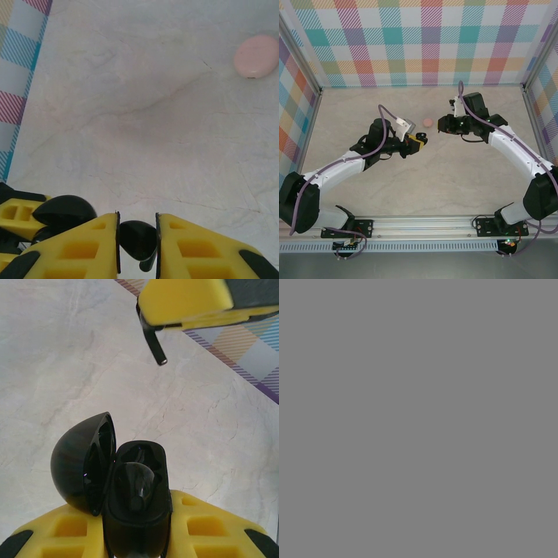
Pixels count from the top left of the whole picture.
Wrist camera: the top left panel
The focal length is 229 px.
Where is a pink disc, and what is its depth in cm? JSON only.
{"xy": [259, 55], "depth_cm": 25.6}
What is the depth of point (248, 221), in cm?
25.5
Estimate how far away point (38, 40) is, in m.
0.70
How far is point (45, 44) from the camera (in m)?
0.63
